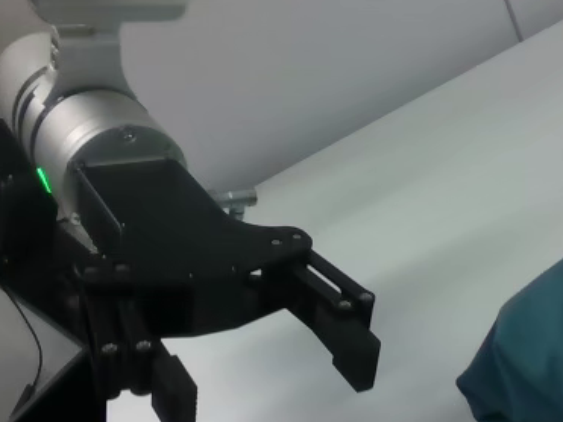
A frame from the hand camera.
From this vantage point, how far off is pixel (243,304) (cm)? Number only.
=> 34.8
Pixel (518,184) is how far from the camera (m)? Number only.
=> 0.569
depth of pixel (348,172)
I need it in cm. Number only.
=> 72.9
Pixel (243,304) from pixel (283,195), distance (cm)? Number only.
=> 41.0
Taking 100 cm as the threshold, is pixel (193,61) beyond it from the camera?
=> no
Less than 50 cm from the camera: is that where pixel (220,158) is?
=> no
